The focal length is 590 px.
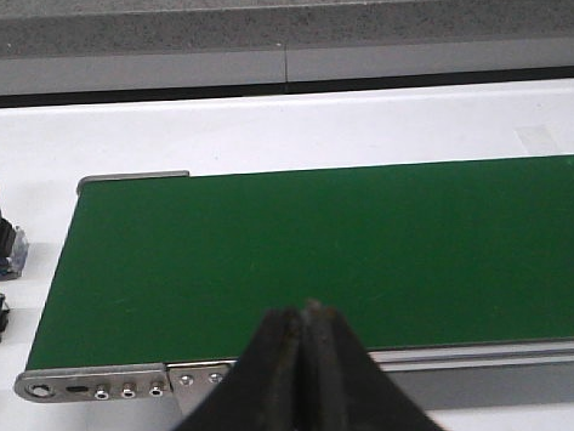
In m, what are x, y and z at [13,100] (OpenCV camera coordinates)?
(-0.277, -0.117, 0.615)

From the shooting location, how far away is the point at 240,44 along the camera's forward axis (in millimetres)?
571

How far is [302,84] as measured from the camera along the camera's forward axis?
2.004 feet

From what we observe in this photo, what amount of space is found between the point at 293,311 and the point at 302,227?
273 mm

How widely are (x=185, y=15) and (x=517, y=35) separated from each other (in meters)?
0.315

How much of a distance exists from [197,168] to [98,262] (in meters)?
0.181

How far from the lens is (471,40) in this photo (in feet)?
1.877

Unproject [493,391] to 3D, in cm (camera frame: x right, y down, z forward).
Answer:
(12.9, 11.0, 37.4)

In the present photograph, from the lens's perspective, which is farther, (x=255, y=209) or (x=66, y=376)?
(x=255, y=209)

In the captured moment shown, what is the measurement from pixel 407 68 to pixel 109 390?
1.388 feet

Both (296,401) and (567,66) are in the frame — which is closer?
(296,401)

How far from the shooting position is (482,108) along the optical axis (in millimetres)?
581

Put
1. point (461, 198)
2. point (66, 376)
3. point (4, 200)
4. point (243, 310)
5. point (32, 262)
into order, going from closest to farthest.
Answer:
point (66, 376) → point (243, 310) → point (461, 198) → point (32, 262) → point (4, 200)

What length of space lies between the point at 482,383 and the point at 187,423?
342 mm

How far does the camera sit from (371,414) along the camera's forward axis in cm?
7.7

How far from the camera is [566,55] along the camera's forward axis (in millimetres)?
589

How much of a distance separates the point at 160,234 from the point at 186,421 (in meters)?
0.321

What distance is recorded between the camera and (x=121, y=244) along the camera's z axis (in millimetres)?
385

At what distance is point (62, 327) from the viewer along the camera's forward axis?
34.2cm

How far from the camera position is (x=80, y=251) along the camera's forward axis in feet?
1.253

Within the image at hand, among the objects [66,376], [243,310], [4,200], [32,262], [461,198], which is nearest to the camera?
[66,376]

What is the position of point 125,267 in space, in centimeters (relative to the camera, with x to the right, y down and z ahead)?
(-10.0, 3.2, 37.1)

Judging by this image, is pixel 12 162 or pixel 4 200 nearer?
pixel 4 200
